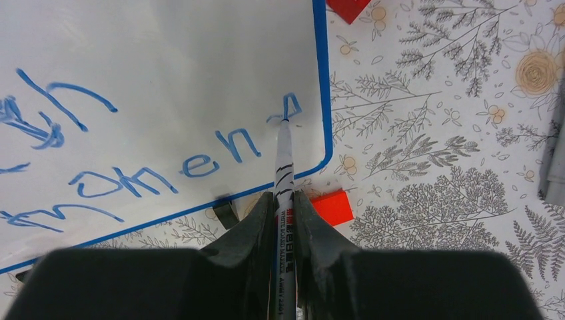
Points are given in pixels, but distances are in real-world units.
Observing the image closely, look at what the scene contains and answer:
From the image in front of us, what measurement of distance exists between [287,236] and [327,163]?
0.445 feet

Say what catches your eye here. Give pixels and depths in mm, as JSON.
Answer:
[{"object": "white marker", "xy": [284, 160], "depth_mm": 154}]

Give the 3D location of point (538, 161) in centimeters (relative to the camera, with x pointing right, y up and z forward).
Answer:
(23.9, 0.2, 26.8)

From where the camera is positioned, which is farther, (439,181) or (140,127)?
(439,181)

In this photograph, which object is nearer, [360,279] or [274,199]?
[360,279]

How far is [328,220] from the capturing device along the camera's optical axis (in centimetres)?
24.5

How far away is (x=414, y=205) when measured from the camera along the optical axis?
263mm

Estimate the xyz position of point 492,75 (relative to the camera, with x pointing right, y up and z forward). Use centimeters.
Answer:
(18.8, 8.0, 25.8)

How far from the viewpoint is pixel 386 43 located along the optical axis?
0.817 ft

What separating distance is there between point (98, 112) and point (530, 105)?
342 millimetres

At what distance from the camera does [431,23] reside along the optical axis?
25.0cm

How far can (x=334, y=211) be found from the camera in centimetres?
24.5

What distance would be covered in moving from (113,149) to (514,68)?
330 mm

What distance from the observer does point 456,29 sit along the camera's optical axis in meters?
0.252

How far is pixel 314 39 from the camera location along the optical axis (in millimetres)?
136

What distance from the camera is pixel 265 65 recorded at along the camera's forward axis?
0.141m

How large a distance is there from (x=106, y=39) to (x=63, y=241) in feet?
0.572

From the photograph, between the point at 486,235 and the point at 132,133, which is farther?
the point at 486,235
